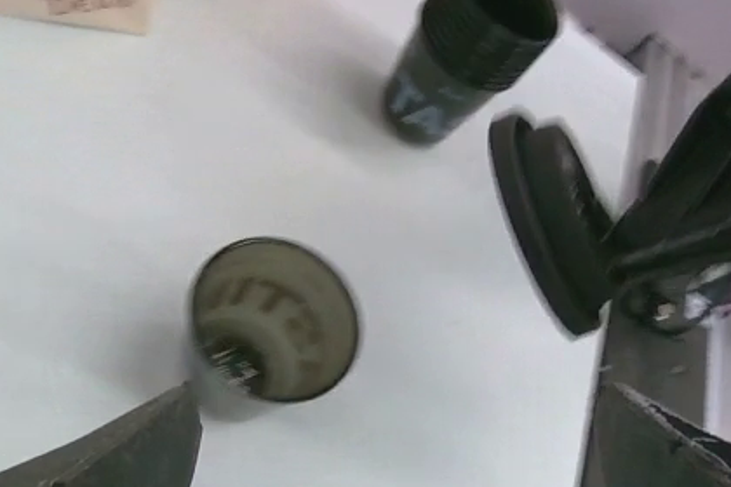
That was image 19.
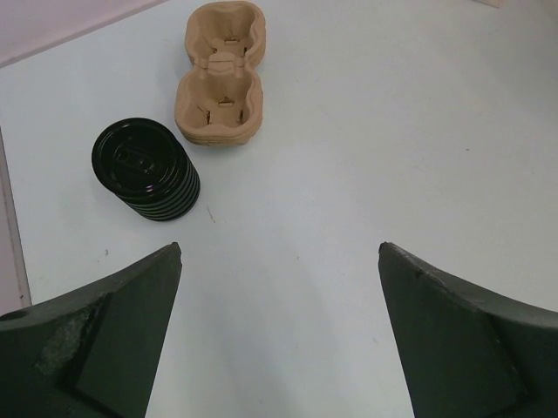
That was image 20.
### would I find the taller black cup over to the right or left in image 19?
Right

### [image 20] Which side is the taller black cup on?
Left

